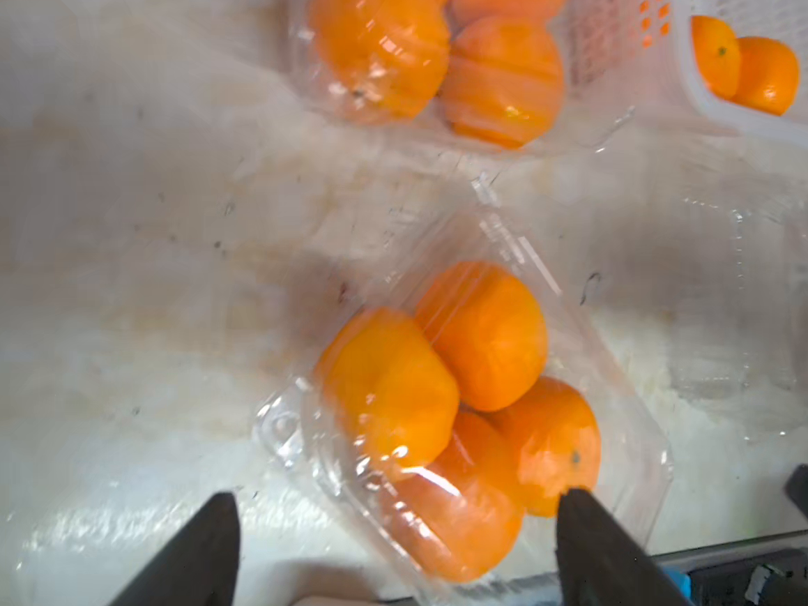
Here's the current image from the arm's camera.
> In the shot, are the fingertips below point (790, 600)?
No.
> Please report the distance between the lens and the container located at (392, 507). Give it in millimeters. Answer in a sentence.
The container located at (392, 507) lies at roughly 208 millimeters from the camera.
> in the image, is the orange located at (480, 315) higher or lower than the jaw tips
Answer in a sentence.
The orange located at (480, 315) is higher in the image.
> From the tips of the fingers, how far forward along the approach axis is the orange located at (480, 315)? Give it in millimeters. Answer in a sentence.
Along the tool axis, the orange located at (480, 315) sits beyond the tool tip by 131 millimeters.
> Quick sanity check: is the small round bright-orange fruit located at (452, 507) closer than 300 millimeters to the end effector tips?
yes
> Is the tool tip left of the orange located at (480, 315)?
yes
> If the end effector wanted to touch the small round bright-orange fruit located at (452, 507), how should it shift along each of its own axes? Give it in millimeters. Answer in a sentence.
Go 25 millimeters to the right, 104 millimeters down and 78 millimeters forward.
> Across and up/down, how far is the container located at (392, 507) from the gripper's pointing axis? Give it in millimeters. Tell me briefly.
Go 2 millimeters to the left and 100 millimeters down.
